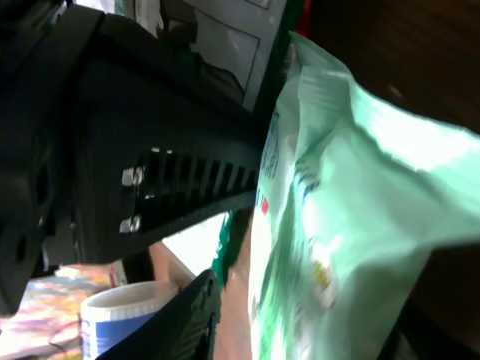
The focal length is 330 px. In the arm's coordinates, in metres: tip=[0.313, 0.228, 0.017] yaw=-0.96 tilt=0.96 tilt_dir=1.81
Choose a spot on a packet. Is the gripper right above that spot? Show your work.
Packet: pixel (388, 186)
Where the gripper would land: (283, 297)
Offset right in the picture ≈ 0.025 m
Offset up in the picture ≈ 0.035 m
Picture right, in the arm's axes = (cos(yaw), sin(yaw)) = (cos(-0.96), sin(-0.96)) = (0.574, -0.819)
Picture up, in the arm's axes = (-sin(yaw), cos(yaw)) = (0.819, 0.574)
Move = offset right × picture right + offset up × picture up = 0.025 × (0.574, -0.819) + 0.035 × (0.819, 0.574) = (0.043, 0.000) m
New position = tip + move = (0.313, 0.228) + (0.043, 0.000) = (0.356, 0.228) m
Length of the move = √(0.043² + 0.000²) = 0.043 m
Lined up (within 0.02 m)? 0.043 ≥ 0.02, so no
